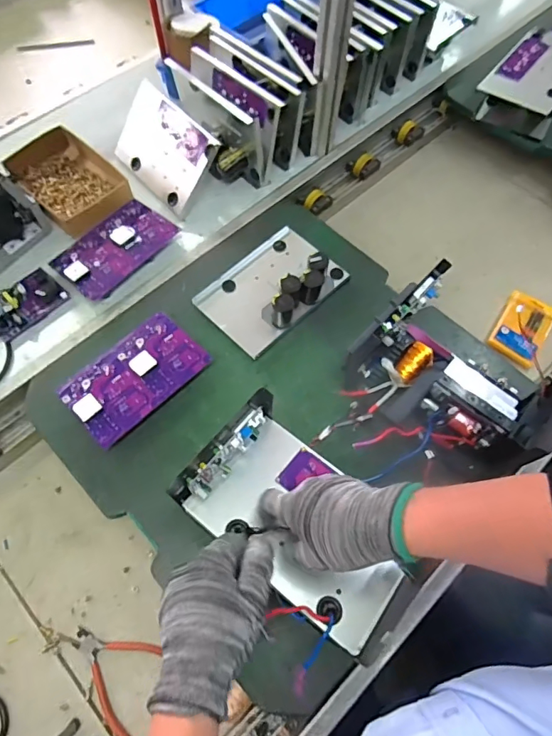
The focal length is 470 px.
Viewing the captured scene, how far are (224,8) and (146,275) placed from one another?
754mm

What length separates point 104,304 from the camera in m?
0.788

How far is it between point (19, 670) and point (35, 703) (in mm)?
47

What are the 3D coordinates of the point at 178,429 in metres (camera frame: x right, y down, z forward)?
(-0.140, 0.088, 0.677)

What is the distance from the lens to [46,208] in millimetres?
821

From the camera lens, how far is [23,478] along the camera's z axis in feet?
2.418

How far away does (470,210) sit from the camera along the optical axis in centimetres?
99.0

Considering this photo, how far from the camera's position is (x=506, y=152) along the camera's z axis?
3.401 feet

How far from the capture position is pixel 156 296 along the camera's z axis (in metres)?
0.793

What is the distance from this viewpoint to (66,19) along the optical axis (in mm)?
1349

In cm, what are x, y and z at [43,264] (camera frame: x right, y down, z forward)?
(-40.2, -17.8, 81.1)

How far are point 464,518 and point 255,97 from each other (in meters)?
0.767

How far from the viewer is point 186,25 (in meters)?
0.935

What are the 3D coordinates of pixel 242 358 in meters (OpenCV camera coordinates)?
(-0.053, -0.014, 0.741)

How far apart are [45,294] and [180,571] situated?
0.556 m

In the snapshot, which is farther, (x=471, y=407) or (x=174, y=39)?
(x=174, y=39)

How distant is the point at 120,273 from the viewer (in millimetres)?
788

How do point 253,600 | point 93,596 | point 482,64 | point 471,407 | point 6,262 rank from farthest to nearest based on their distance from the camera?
point 482,64
point 6,262
point 93,596
point 471,407
point 253,600

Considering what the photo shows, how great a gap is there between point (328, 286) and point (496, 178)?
560mm

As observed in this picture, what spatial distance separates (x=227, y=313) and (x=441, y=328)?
1.150 feet

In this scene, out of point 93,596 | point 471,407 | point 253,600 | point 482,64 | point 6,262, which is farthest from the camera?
point 482,64

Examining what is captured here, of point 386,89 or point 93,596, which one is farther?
point 386,89

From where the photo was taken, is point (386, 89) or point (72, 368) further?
point (386, 89)
